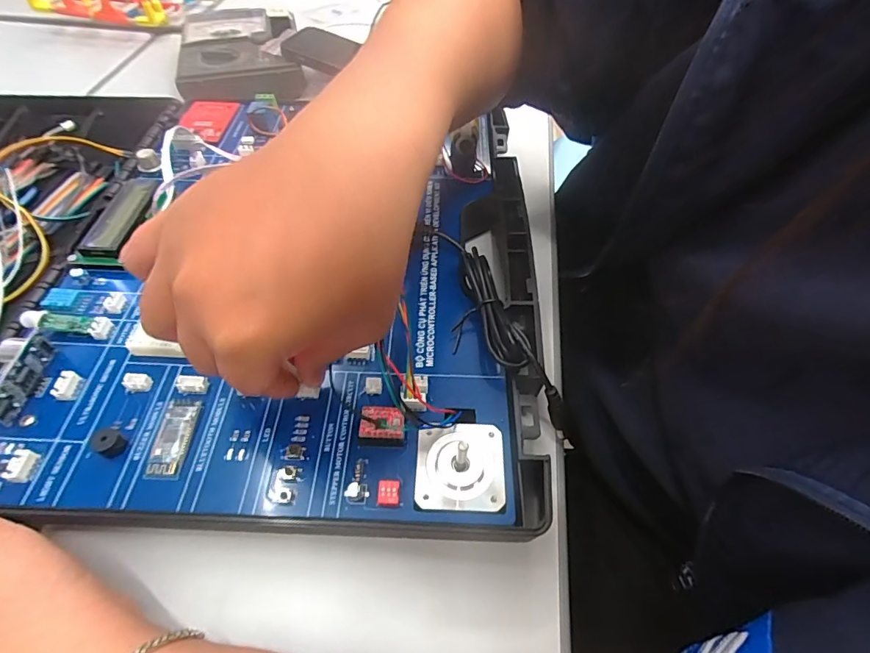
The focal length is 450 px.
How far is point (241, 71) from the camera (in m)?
0.45
